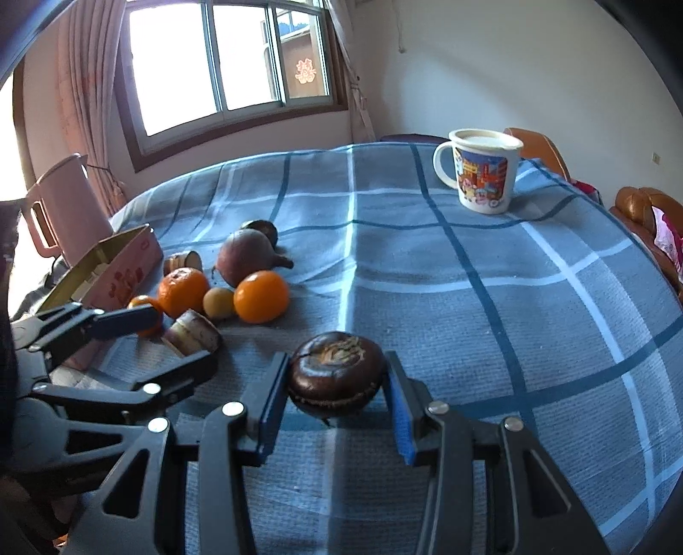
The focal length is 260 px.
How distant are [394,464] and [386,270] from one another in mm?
150

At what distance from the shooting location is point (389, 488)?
90mm

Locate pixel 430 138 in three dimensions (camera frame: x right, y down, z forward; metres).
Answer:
(0.790, -1.240, 1.746)

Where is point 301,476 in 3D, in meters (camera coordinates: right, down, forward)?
(-0.015, 0.087, 0.100)

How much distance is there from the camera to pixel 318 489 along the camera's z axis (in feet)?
0.306

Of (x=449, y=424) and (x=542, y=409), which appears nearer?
(x=449, y=424)

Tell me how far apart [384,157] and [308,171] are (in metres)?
0.121

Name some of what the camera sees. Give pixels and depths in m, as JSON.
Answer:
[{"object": "mug", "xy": [480, 171], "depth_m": 0.249}, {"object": "counter", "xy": [470, 299], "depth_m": 0.175}, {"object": "dark brown round fruit", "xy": [336, 372], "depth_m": 0.096}]

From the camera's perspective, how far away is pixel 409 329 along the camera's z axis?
163mm

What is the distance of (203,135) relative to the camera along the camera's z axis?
3.639ft

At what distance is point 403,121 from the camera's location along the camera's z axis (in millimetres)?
2057

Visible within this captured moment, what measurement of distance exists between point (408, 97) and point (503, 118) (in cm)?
90.8

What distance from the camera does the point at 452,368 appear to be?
13.4cm

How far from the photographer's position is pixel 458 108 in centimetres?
168.9

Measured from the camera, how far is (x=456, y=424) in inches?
2.53

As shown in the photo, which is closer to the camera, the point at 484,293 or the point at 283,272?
the point at 484,293

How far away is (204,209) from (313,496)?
16.86 inches

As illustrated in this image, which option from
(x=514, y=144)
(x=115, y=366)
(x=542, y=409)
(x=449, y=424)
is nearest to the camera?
(x=449, y=424)
